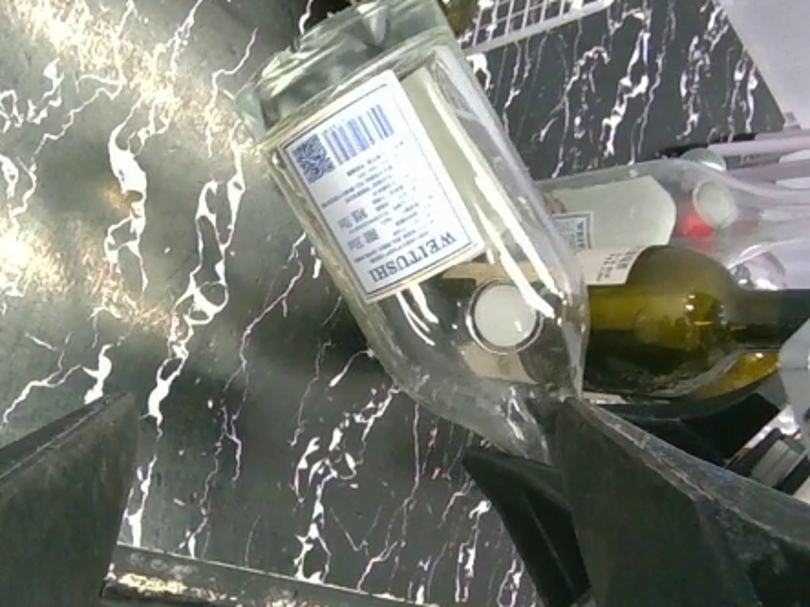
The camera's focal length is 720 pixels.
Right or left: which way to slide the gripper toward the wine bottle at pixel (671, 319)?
right
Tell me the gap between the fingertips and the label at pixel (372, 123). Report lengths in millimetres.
117
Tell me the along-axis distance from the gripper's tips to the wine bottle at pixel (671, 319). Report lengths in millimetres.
132
